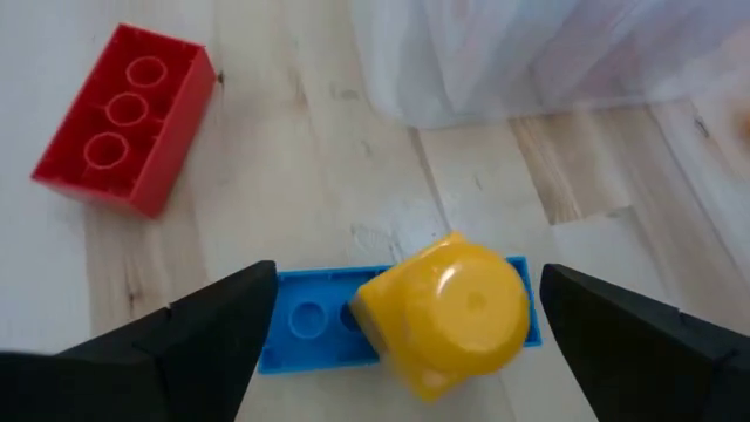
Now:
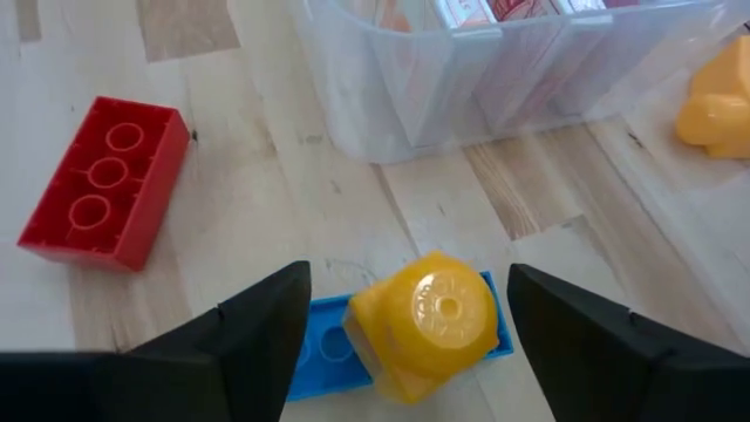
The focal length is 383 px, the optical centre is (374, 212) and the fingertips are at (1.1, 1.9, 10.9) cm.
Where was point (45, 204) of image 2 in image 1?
[60, 138]
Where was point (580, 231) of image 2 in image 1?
[626, 222]
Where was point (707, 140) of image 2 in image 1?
out of view
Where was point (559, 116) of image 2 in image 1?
[621, 94]
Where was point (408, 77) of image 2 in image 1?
[460, 33]
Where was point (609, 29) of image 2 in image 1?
out of view
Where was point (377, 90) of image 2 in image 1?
[423, 45]
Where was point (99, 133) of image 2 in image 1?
[119, 65]
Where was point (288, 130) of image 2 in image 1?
[322, 82]
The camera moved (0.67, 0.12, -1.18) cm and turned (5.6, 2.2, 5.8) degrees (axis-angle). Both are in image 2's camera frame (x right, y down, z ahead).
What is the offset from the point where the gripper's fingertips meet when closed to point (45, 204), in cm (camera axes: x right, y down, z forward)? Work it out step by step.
In image 1: (60, 138)
Lens distortion: small
Without the rotation = (60, 138) rotated by (-5.6, -2.2, -5.8) degrees = (34, 208)
Shift in x = 34 - 45 = -11 px
Pixels from centre = 34 - 374 = -340 px
Depth = (focal length × move right - pixels from centre × move ahead) / shift = (383 × 0.67 - (-340) × (-1.18)) / (-11) = (256.61 - 401.2) / (-11) = -144.59 / (-11) = 13.1 cm
Right of the camera = (x - centre x) × depth / focal length = (45 - 374) × 13.1 / 383 = -11.3 cm
Down from the camera = (y - centre y) × depth / focal length = (204 - 212) × 13.1 / 383 = -0.3 cm
From the fingertips = (right, down, depth) - fingertips = (-11.3, -0.3, 13.1) - (1.1, 1.9, 10.9) = (-12.4, -2.2, 2.2) cm
Is that point where the fingertips would close? no
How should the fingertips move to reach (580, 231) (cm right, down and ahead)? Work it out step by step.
In image 1: (626, 222)
Lens distortion: small
Without the rotation = (626, 222) rotated by (-5.6, -2.2, -5.8) degrees = (608, 235)
Shift in x = 608 - 580 = 28 px
Pixels from centre = 608 - 374 = 234 px
Depth = (focal length × move right - pixels from centre × move ahead) / shift = (383 × 0.67 - 234 × (-1.18)) / 28 = (256.61 - (-276.12)) / 28 = 532.73 / 28 = 19.0 cm
Right of the camera = (x - centre x) × depth / focal length = (580 - 374) × 19.0 / 383 = 10.2 cm
Down from the camera = (y - centre y) × depth / focal length = (231 - 212) × 19.0 / 383 = 0.9 cm
From the fingertips = (right, down, depth) - fingertips = (10.2, 0.9, 19.0) - (1.1, 1.9, 10.9) = (9.1, -1.0, 8.1) cm
Is that point where the fingertips would close? no
